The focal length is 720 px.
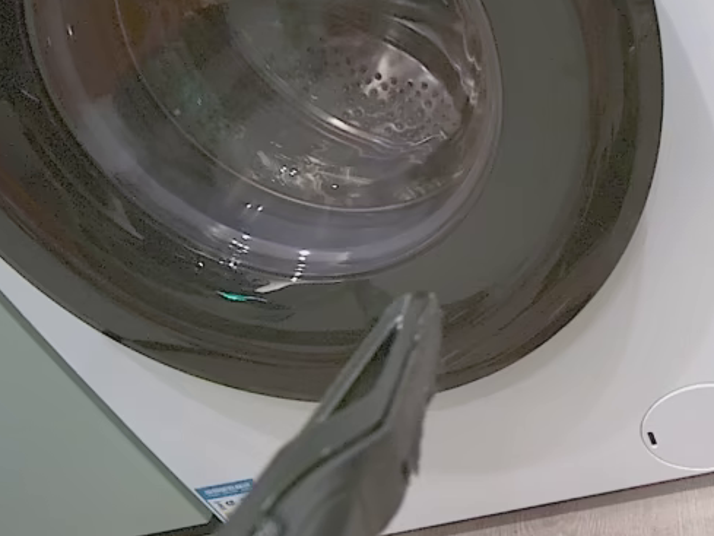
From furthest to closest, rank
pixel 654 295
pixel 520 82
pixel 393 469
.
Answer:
pixel 654 295, pixel 520 82, pixel 393 469

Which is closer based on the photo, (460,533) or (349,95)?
(349,95)

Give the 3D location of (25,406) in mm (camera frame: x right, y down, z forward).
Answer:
(-292, 123, 780)

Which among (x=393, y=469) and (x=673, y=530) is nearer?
(x=393, y=469)

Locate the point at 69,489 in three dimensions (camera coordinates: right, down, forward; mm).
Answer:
(-279, 221, 856)

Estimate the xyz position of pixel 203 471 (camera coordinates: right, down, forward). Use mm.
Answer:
(-137, 189, 768)

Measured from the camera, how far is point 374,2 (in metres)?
0.46

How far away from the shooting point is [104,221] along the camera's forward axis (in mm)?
587

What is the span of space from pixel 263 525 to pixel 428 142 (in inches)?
17.67

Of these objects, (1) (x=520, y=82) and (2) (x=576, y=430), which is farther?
(2) (x=576, y=430)

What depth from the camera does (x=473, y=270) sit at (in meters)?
0.51

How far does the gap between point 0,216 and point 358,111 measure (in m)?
0.26

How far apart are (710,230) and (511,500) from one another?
0.35 metres

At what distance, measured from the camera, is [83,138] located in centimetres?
56.0

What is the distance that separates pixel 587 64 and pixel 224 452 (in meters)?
0.51

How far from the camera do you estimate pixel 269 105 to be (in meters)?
0.54

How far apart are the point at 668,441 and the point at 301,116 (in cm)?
41.0

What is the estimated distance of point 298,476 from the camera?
87 millimetres

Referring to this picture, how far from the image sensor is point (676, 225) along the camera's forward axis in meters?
0.47

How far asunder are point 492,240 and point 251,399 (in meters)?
0.28

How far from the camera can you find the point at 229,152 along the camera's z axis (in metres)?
0.57

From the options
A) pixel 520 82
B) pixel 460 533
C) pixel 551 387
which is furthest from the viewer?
pixel 460 533

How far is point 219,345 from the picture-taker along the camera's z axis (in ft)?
2.01
